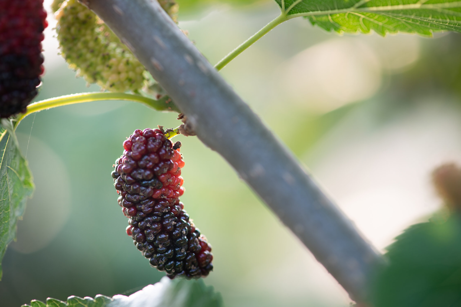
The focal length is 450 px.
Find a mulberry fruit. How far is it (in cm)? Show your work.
Pixel: (160, 206)
Endpoints: (133, 133), (186, 277)
Size in pixels = √((186 - 133)² + (277 - 133)²) = 153 px
Actual size ≈ 2.8 cm
Depth = focal length · actual size / size in pixels = 450 · 2.8 / 153 = 8.2 cm
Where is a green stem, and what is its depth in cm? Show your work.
Pixel: (98, 96)
Endpoints: (27, 106), (171, 100)
Size in pixels = √((171 - 27)² + (106 - 100)²) = 144 px
Actual size ≈ 2.6 cm
Depth = focal length · actual size / size in pixels = 450 · 2.6 / 144 = 8.1 cm
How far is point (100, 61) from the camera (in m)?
0.096
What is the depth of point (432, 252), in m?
0.054
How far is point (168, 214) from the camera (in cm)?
8.2
